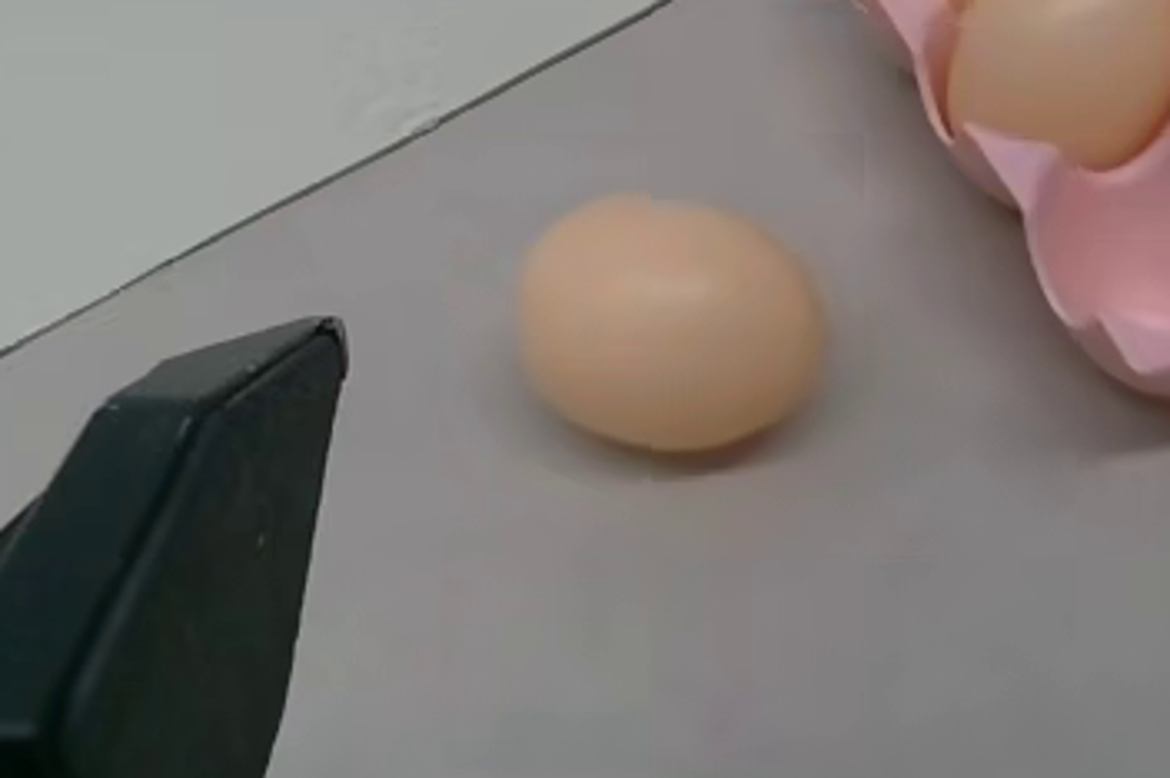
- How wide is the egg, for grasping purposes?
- 4.7 cm.
